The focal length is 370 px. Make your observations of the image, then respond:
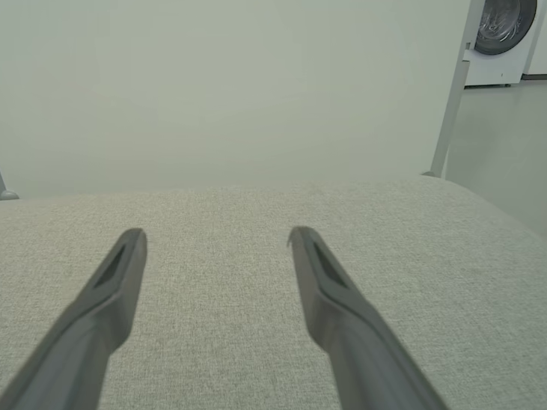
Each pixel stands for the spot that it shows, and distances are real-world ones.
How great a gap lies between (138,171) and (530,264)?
2.089ft

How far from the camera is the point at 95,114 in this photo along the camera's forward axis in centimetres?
66.9

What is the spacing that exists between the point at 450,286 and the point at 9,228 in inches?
16.29

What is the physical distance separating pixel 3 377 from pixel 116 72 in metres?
0.575

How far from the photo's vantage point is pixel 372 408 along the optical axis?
6.6 cm

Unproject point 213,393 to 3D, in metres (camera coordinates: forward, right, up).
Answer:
(0.212, -0.034, -0.110)

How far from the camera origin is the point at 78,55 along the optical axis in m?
0.616

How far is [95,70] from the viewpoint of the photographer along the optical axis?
63.3 centimetres

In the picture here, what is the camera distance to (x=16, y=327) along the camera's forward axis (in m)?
0.232

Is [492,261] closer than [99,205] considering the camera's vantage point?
Yes

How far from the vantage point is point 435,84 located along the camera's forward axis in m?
0.753

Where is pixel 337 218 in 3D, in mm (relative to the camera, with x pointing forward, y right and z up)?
(396, 63, -14)

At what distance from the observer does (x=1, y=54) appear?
1.932ft

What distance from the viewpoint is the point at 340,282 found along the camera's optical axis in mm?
90

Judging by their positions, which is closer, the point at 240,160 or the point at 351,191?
the point at 351,191

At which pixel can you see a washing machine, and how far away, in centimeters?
(506, 11), 313.0 centimeters

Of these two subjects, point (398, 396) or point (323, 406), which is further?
point (323, 406)

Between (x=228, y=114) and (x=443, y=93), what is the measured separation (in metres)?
0.407
